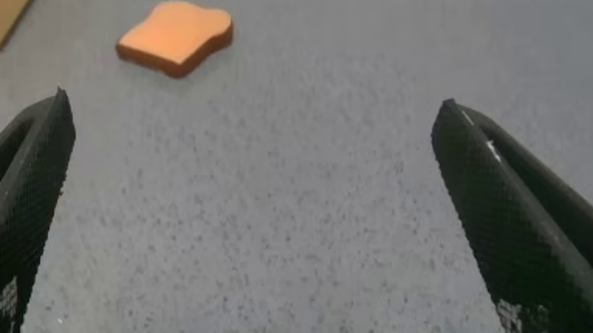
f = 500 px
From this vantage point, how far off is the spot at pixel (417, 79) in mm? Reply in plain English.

Roughly 533 millimeters.

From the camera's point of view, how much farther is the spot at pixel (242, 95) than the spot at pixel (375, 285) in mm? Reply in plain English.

The spot at pixel (242, 95) is farther by 135 millimeters.

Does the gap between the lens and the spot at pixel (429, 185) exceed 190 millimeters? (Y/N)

Y

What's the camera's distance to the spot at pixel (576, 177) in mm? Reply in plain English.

Looks like 452 millimeters.

